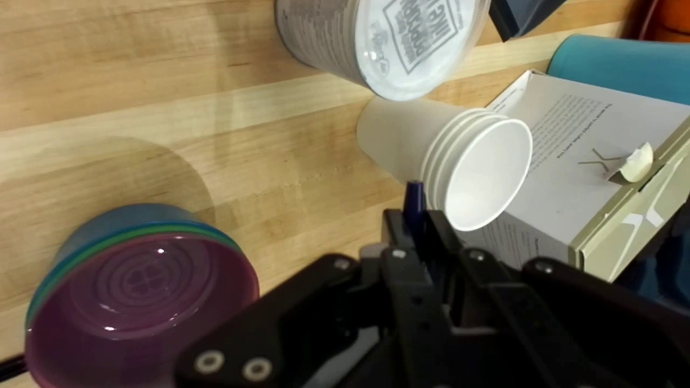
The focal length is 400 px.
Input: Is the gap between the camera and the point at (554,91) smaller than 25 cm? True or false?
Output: False.
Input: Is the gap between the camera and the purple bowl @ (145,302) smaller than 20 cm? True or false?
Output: False.
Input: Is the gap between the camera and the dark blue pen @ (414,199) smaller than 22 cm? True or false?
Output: True.
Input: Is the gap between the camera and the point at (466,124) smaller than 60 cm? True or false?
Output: True.
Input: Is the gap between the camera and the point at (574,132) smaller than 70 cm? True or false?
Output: True.
